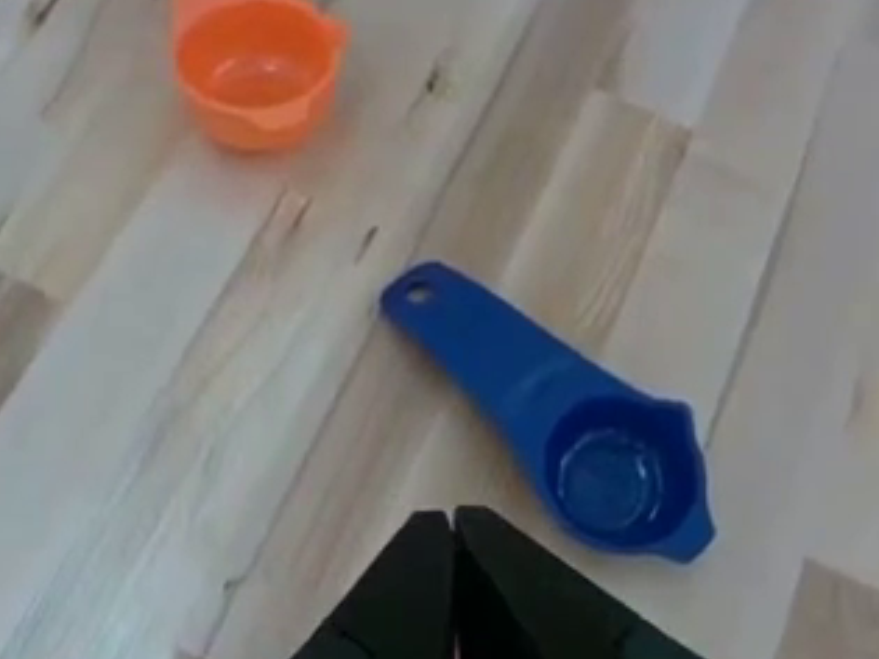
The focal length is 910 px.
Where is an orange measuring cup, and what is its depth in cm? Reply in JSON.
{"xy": [255, 43], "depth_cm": 34.4}
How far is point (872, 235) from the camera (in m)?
0.351
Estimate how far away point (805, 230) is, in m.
0.350
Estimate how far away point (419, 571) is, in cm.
8.6
